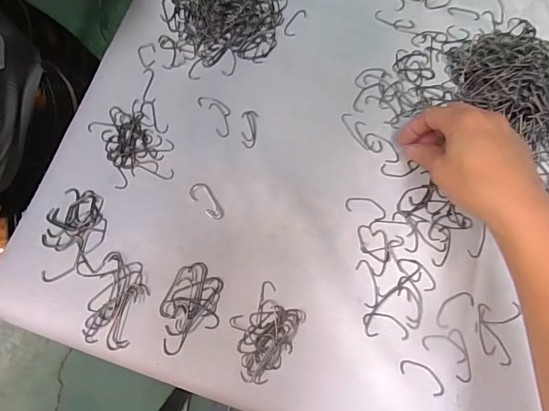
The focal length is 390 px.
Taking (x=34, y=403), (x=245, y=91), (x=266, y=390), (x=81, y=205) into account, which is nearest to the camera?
(x=266, y=390)

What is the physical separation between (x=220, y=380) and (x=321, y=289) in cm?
10.9

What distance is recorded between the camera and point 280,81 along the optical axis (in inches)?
15.04

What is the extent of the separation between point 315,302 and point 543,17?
38.0 centimetres

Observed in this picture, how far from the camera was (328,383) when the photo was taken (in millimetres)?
312

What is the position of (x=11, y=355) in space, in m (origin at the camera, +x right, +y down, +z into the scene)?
(-0.695, 0.397, 1.030)

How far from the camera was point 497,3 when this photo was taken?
412mm

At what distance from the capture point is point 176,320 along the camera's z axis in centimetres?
32.0

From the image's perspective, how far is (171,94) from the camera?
0.374m

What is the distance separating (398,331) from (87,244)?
10.78 inches

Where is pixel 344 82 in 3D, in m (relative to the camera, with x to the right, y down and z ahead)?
(0.069, -0.121, 0.385)

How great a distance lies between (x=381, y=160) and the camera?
0.366 meters

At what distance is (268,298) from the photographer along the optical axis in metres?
0.330

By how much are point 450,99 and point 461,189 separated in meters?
0.152

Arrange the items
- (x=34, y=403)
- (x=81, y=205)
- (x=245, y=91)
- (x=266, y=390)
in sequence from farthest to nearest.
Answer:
(x=34, y=403), (x=245, y=91), (x=81, y=205), (x=266, y=390)

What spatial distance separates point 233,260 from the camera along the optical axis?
33.6 cm

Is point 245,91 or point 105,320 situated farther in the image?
point 245,91

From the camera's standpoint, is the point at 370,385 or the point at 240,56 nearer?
the point at 370,385

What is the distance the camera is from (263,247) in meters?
0.339

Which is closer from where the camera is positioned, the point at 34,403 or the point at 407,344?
the point at 407,344

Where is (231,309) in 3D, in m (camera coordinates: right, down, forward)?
(-0.036, 0.087, 0.326)

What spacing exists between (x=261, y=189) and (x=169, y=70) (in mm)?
152

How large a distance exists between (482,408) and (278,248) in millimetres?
206
